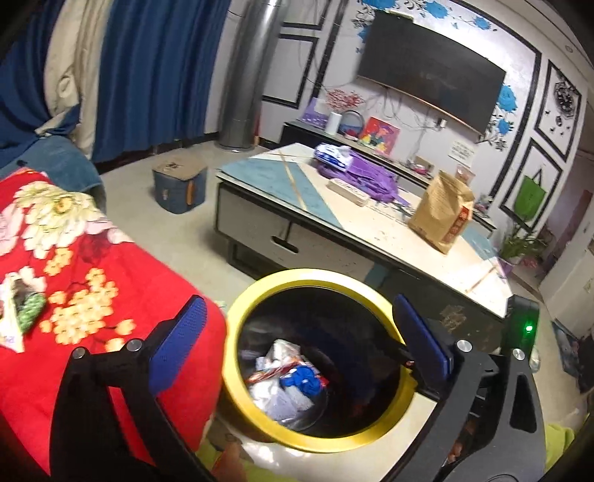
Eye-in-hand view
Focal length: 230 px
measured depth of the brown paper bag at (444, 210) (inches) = 25.1
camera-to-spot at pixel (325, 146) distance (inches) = 36.8
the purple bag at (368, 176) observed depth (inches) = 36.6
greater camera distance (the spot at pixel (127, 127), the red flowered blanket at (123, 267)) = spot at pixel (127, 127)
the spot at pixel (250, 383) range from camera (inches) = 13.6
